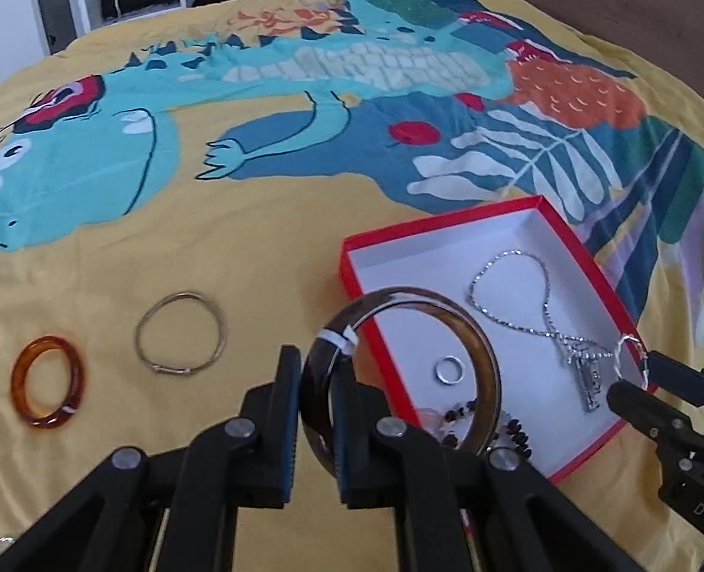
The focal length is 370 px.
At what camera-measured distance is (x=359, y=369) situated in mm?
241

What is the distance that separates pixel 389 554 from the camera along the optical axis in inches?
6.82

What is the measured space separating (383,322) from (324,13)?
0.79 meters

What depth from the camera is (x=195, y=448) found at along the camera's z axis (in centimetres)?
6.9

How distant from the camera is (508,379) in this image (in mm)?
246

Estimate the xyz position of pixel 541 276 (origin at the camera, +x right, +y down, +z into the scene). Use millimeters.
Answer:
(171, -6, 302)

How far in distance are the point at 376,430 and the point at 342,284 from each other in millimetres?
197

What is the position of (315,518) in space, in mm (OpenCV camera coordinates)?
(-18, 136, 185)

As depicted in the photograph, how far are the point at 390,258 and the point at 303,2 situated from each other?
2.920ft

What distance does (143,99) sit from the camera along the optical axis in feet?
1.41

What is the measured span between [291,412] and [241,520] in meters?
0.15

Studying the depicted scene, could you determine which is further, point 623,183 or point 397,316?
point 623,183

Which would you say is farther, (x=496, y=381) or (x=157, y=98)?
(x=157, y=98)

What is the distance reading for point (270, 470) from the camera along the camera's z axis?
0.231 feet

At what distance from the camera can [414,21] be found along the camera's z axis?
70.2 centimetres

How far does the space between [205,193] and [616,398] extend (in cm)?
35.5

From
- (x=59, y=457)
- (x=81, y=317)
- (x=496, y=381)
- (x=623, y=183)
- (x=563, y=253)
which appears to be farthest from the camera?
(x=623, y=183)

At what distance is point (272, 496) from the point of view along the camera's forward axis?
67 millimetres

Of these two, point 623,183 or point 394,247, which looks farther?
point 623,183

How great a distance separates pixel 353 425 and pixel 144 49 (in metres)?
0.78

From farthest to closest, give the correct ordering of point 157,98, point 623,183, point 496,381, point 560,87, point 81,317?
point 560,87 → point 157,98 → point 623,183 → point 81,317 → point 496,381

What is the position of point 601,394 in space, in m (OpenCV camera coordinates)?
(0.204, 0.090, 0.241)

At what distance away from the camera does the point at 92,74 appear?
49.0 cm
